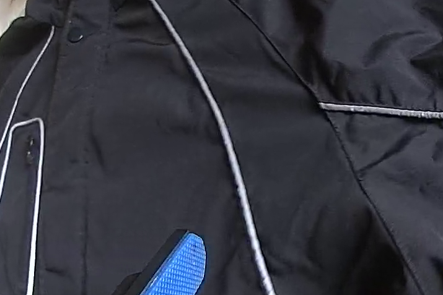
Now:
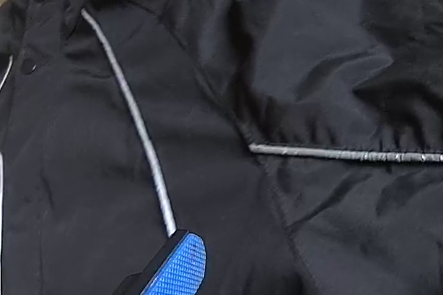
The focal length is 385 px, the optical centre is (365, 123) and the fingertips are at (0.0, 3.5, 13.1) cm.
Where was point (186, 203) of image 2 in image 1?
[254, 155]
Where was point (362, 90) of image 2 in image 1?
[419, 61]
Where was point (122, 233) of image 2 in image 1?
[184, 186]
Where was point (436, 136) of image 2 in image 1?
out of view
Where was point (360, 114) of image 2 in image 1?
[417, 80]
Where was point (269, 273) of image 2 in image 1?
[339, 210]
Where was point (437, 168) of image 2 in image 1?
out of view
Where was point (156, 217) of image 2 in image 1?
[224, 169]
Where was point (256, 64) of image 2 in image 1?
[326, 35]
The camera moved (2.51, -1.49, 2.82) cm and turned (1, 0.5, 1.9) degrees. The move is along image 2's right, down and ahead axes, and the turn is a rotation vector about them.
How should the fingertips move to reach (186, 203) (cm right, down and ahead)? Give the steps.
Match in image 1: (254, 155)
Lens distortion: too large to triangulate
Depth by eye ≈ 15.9 cm
Right of the camera ≈ -8.2 cm
Down from the camera ≈ 3.6 cm
From the fingertips = (right, down, depth) - fingertips = (-8.2, 3.6, 15.9) - (0.0, 3.5, 13.1) = (-8.2, 0.1, 2.8) cm
Would closing now pinch that exact spot? no
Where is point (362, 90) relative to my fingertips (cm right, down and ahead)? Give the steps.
Match in image 1: (419, 61)
Lens distortion: small
With the camera's turn undone = (419, 61) rotated by (-1, -0.5, -1.9) degrees = (413, 66)
Parallax in x = 413 - 362 = 51 px
Pixels from centre = 413 - 365 = 48 px
Depth = (focal length * move right - pixels from centre * move ahead) / parallax = (385 * 2.51 - 48 * 2.82) / 51 = (966.35 - 135.36) / 51 = 830.99 / 51 = 16.3 cm
Right of the camera = (x - centre x) * depth / focal length = (362 - 365) * 16.3 / 385 = -0.1 cm
Down from the camera = (y - centre y) * depth / focal length = (90 - 123) * 16.3 / 385 = -1.4 cm
From the fingertips = (right, down, depth) - fingertips = (-0.1, -1.4, 16.3) - (0.0, 3.5, 13.1) = (-0.1, -4.9, 3.2) cm
Would closing now pinch that exact spot? no
